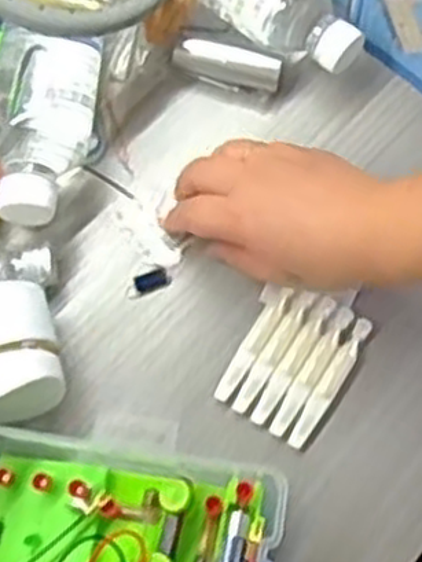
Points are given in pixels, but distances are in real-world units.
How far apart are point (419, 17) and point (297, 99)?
9.9cm

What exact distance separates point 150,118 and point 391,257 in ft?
0.701

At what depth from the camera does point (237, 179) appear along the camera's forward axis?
0.497 metres

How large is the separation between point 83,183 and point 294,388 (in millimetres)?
183

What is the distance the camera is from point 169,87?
1.991ft

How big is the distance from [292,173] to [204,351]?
117mm

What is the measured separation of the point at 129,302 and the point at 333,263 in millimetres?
138

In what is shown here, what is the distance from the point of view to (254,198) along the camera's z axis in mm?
489

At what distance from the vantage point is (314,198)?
0.479 m

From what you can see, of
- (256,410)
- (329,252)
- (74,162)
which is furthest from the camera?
(74,162)

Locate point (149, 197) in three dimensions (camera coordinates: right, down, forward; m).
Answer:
(-0.038, -0.052, 0.575)

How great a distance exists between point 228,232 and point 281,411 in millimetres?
104

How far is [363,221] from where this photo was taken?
0.465 m

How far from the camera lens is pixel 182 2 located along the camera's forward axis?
0.567 m

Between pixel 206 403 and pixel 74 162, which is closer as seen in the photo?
pixel 206 403

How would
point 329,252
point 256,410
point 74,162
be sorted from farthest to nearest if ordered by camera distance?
1. point 74,162
2. point 256,410
3. point 329,252

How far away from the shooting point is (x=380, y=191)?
1.544 ft

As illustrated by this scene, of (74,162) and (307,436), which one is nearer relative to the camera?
(307,436)

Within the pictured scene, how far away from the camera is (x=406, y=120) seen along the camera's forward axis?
0.597 meters

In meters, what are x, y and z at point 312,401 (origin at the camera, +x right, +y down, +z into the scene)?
(0.057, 0.066, 0.527)

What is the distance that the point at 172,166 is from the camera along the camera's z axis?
0.584 m

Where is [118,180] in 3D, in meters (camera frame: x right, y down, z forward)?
(-0.058, -0.063, 0.586)
